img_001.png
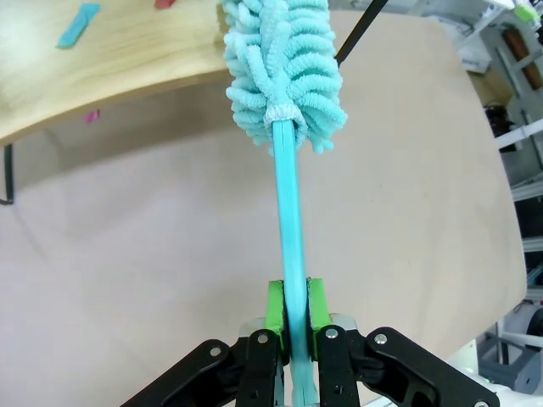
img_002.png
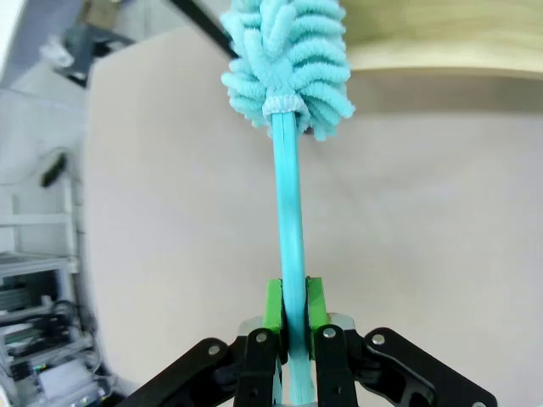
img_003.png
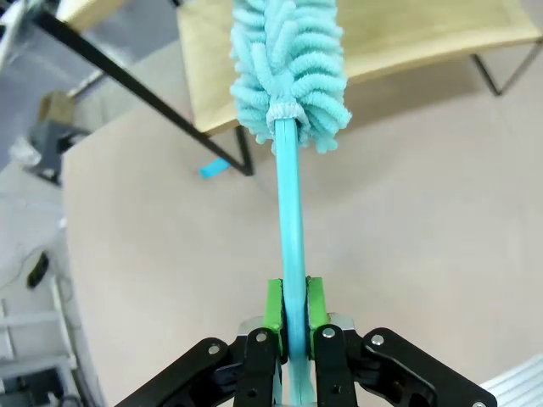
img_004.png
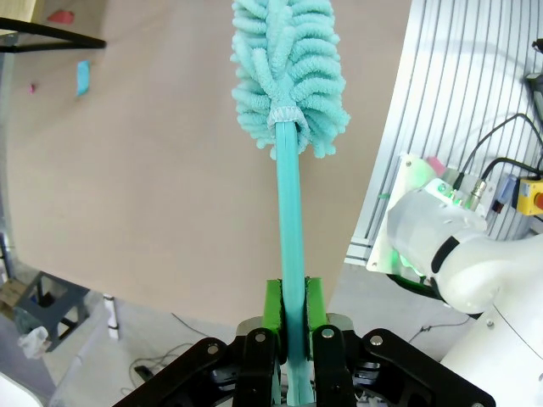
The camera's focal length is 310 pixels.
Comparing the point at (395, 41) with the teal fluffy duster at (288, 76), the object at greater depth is the point at (395, 41).
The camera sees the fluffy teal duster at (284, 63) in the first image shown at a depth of 5.1 inches.
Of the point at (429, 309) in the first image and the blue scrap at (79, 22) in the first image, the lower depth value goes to the blue scrap at (79, 22) in the first image.
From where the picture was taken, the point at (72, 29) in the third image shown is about 4.6 inches away.
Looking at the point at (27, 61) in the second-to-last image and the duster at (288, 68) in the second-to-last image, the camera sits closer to the duster at (288, 68) in the second-to-last image.
